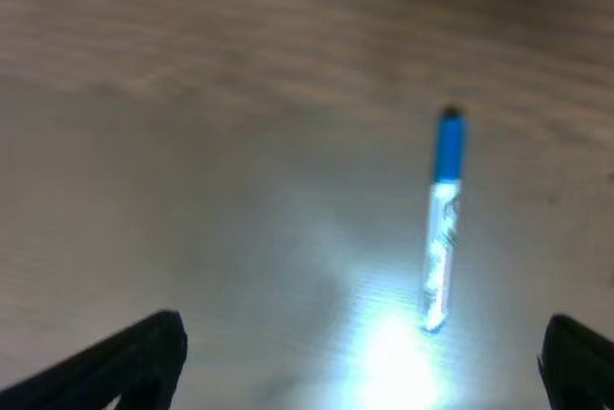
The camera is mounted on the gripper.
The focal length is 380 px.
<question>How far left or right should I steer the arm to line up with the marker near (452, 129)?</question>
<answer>right 0.057 m</answer>
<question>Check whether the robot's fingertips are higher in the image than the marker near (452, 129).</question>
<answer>no</answer>
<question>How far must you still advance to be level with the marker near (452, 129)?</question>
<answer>approx. 0.154 m</answer>
